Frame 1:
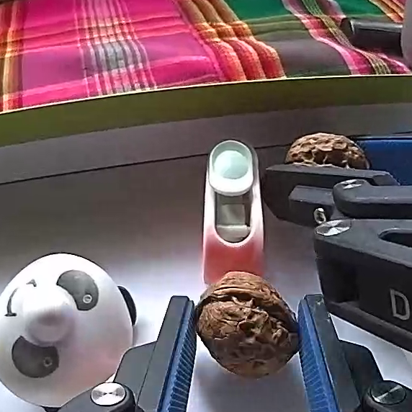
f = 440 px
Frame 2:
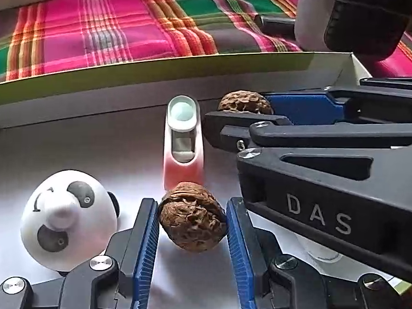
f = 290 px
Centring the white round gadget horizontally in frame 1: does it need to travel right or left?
Right.
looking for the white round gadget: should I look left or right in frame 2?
Left.
